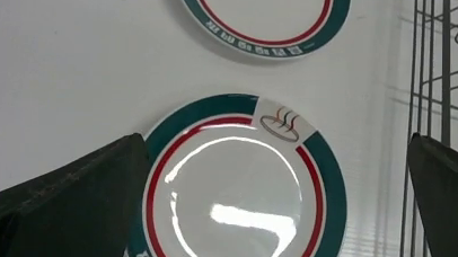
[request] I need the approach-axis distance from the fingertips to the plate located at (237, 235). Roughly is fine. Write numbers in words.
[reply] Seven centimetres.
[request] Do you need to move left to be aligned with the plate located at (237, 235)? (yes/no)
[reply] Yes.
